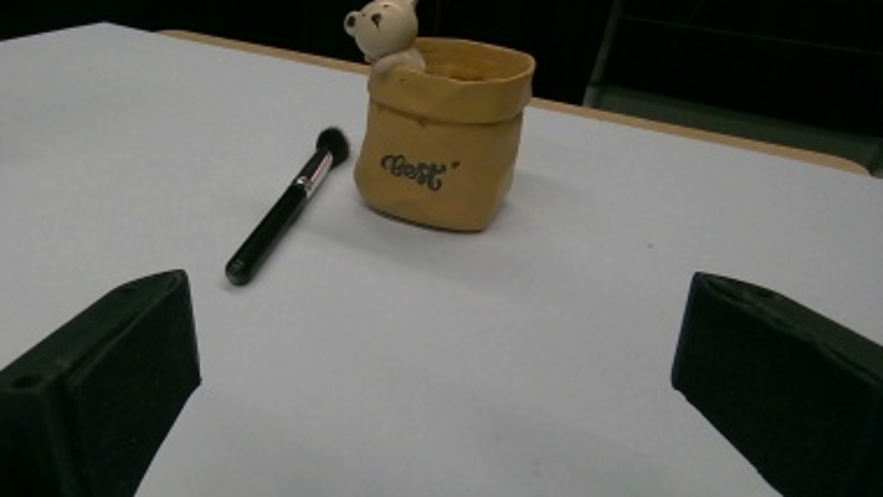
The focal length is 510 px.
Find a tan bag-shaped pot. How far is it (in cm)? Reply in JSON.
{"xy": [440, 140], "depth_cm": 22.7}
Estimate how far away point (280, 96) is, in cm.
42.7
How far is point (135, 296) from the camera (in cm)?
7.7
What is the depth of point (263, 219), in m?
0.25
